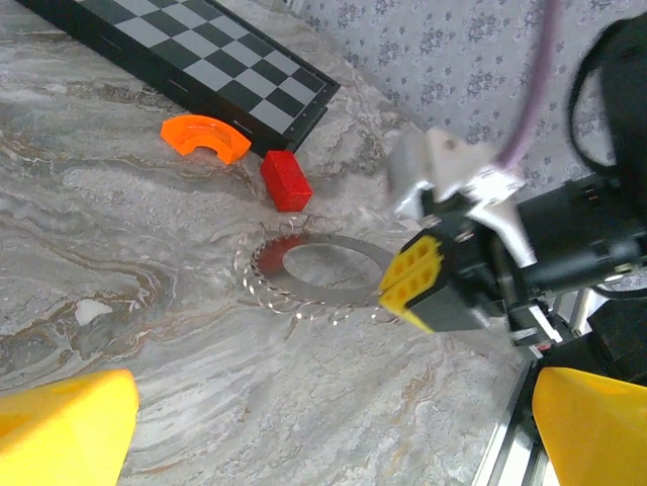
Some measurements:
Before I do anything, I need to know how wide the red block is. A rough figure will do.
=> Around 4 cm across.
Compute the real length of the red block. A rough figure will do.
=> 7 cm or so.
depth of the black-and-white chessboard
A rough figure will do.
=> Depth: 43 cm.
